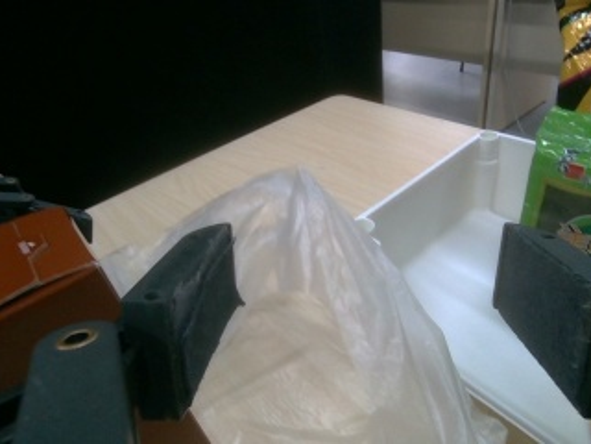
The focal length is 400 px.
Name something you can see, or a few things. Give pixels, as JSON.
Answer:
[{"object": "bag", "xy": [327, 306]}]

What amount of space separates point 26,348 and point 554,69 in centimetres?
172.2

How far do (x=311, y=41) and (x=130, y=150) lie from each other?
75.2 centimetres

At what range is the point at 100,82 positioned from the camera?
3.546 feet

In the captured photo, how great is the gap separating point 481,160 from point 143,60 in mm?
1036

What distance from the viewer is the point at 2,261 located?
0.137 metres

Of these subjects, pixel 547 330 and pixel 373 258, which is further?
pixel 373 258

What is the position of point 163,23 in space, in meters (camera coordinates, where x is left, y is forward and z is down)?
(0.360, 1.135, -0.546)

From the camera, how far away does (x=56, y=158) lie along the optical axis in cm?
107.1

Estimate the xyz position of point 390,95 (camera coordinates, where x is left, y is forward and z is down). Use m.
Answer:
(-0.564, 2.328, -0.746)

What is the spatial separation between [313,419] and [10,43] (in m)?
1.067

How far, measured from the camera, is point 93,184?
114.6 cm

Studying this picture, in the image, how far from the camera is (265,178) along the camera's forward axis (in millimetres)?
271

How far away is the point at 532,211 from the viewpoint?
252mm

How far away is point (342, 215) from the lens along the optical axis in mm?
213

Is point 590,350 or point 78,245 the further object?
point 78,245

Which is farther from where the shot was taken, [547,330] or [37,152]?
[37,152]

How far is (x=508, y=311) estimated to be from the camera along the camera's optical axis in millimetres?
91
